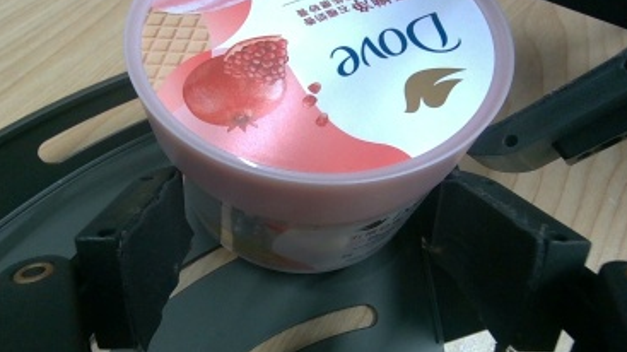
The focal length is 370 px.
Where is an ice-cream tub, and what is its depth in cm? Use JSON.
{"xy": [320, 81], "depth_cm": 7.5}
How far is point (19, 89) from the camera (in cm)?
19.4
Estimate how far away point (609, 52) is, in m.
0.21
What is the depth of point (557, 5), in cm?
23.0
